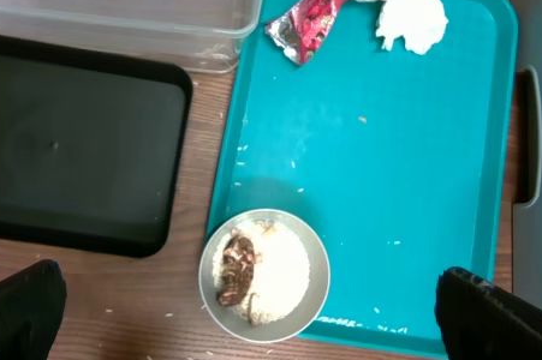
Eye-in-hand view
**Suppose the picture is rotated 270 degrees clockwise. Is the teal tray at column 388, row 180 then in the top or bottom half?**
top

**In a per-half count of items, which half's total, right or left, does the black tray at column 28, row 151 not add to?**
right

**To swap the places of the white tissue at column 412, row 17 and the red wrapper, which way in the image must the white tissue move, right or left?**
left

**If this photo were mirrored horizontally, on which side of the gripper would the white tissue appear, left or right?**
left

